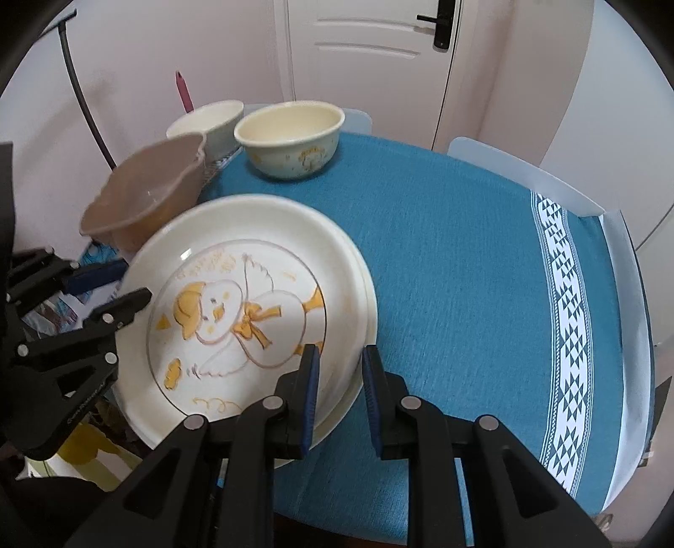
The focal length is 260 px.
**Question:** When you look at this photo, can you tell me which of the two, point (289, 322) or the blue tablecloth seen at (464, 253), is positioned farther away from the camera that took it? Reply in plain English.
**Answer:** For point (289, 322) versus the blue tablecloth seen at (464, 253), the deeper object is the blue tablecloth seen at (464, 253).

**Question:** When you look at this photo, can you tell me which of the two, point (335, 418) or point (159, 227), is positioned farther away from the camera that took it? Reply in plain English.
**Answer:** For point (335, 418) versus point (159, 227), the deeper object is point (159, 227).

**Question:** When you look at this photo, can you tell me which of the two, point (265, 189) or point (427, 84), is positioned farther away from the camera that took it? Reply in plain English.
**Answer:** For point (265, 189) versus point (427, 84), the deeper object is point (427, 84).

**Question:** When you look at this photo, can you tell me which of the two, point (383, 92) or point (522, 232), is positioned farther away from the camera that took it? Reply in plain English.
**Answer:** For point (383, 92) versus point (522, 232), the deeper object is point (383, 92).

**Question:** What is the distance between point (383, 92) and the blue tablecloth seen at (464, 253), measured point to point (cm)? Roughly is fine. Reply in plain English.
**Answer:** A string stretched from point (383, 92) to the blue tablecloth seen at (464, 253) would measure 104 cm.

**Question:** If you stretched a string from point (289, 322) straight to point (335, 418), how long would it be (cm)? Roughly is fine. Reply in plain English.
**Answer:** distance from point (289, 322) to point (335, 418) is roughly 5 cm

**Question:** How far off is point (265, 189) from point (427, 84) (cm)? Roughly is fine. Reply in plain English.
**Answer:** Measured in 3D, the distance from point (427, 84) to point (265, 189) is 98 cm.

